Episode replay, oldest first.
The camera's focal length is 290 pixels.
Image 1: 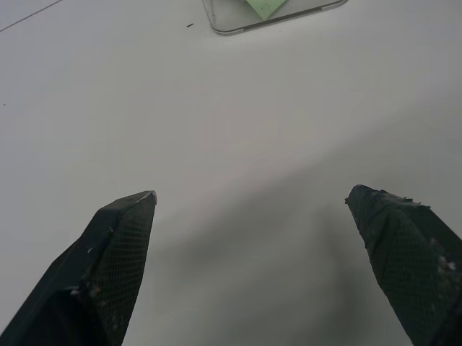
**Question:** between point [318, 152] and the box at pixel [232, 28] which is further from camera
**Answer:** the box at pixel [232, 28]

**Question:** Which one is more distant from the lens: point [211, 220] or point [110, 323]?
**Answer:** point [211, 220]

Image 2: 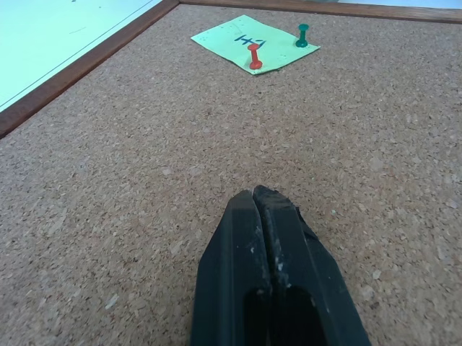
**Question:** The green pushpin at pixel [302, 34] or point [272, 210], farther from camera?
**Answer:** the green pushpin at pixel [302, 34]

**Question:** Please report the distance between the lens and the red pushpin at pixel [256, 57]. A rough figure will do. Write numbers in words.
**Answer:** seven inches

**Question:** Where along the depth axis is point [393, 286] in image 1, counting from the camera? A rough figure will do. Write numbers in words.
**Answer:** three inches

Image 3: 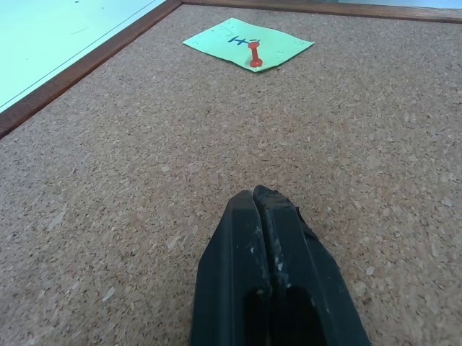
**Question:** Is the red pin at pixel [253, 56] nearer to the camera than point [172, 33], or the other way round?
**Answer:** the red pin at pixel [253, 56]

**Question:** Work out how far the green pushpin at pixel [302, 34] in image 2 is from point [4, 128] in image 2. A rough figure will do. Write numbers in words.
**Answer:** seven inches

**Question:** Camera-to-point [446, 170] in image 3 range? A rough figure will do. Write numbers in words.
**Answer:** four inches

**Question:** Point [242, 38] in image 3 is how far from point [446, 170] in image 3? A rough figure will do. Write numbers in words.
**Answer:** six inches

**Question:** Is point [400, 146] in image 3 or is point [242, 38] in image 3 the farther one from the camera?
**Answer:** point [242, 38] in image 3

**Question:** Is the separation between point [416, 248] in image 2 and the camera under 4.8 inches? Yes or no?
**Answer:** yes

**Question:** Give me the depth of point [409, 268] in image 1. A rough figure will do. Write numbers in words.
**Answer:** three inches

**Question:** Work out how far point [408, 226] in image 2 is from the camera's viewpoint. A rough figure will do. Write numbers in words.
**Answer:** four inches

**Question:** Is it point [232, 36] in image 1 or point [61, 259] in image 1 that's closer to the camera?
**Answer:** point [61, 259] in image 1

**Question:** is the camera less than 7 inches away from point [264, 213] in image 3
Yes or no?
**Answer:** yes

